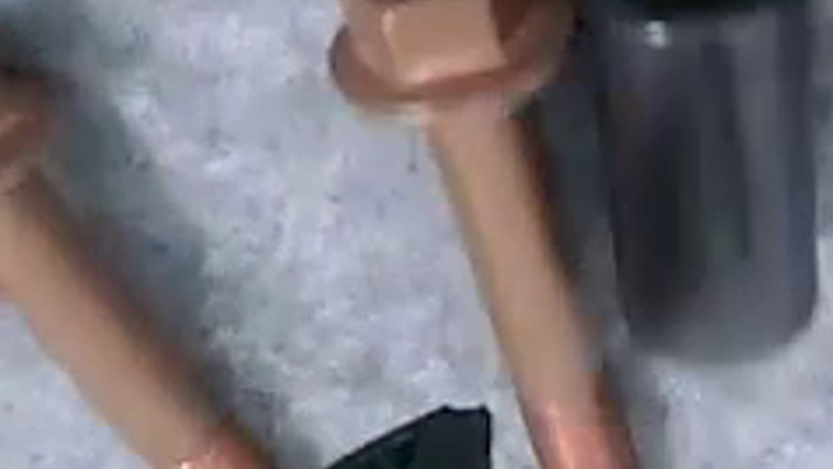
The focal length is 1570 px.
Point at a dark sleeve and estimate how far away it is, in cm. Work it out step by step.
Location: (701, 138)
Endpoints: (605, 141), (815, 137)
Apparent span = √((815 − 605)² + (141 − 137)²) = 210 px
True span ≈ 1.7 cm
Distance from the camera = focal length × true span / apparent span = 1570 × 1.7 / 210 = 12.7 cm
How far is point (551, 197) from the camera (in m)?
0.137
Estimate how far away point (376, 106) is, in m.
0.124
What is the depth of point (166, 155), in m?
0.149
